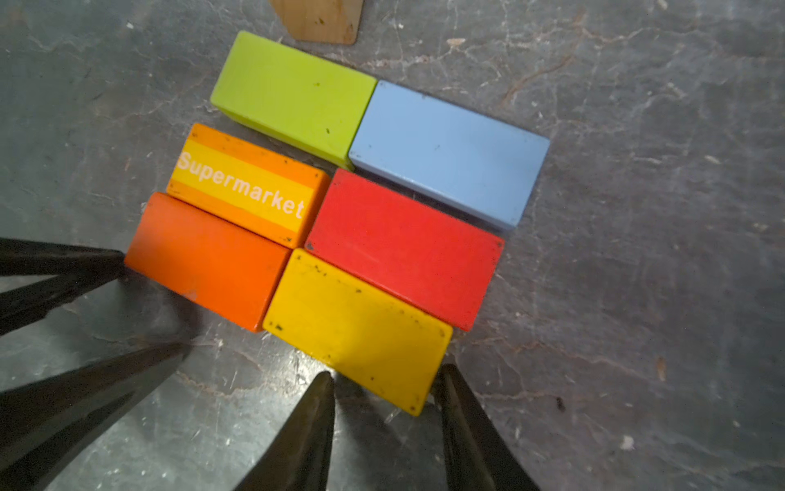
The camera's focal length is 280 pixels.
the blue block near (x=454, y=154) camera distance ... 9.0 cm
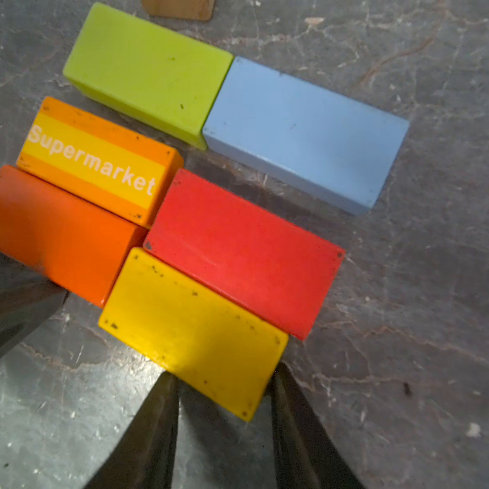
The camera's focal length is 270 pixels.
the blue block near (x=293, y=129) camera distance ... 8.9 cm
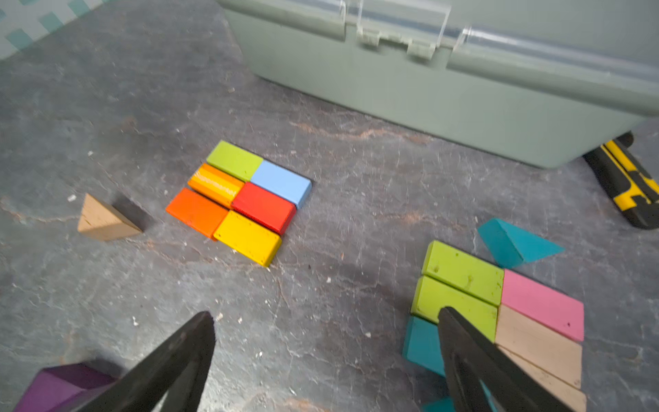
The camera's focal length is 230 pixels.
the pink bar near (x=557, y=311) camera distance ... 18.5 cm
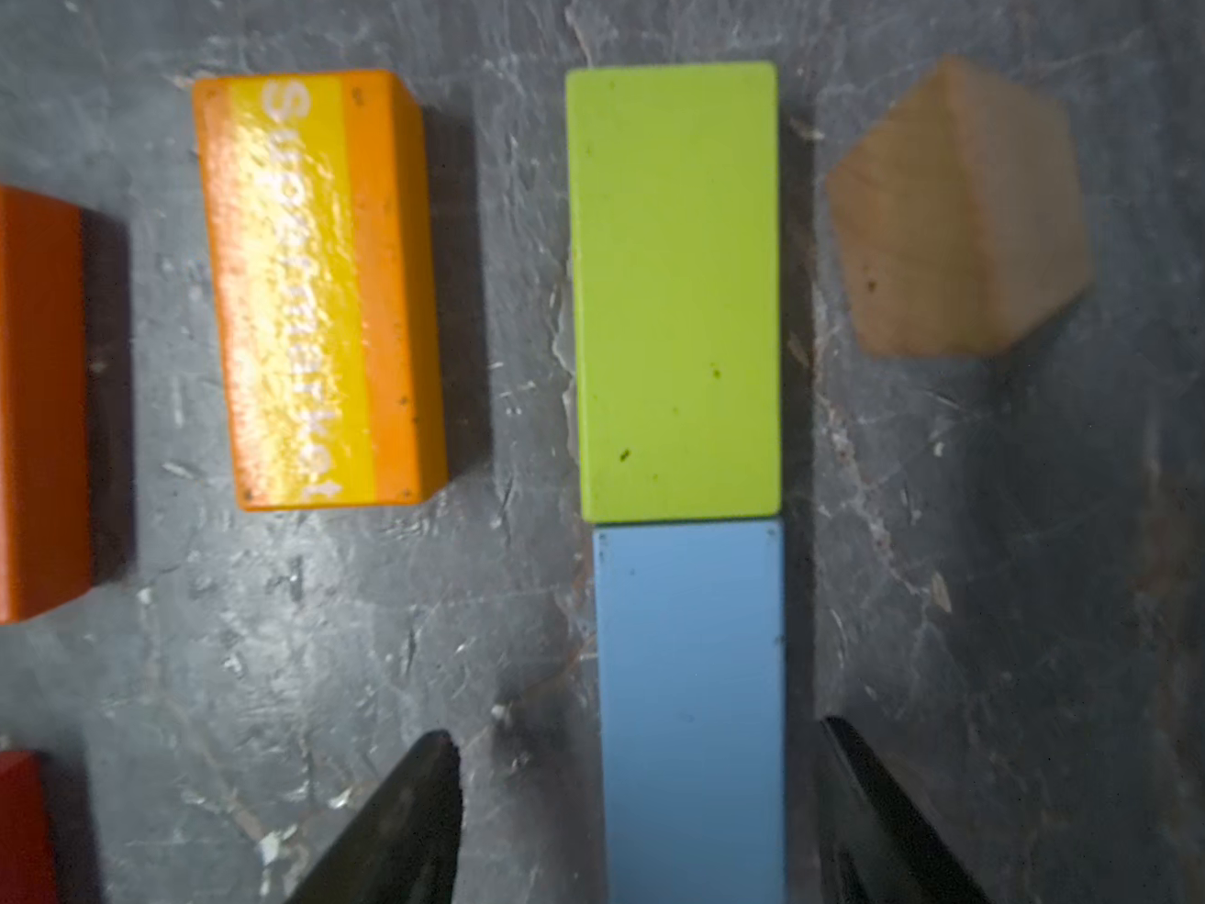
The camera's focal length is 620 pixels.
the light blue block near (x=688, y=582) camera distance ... 9.1 cm
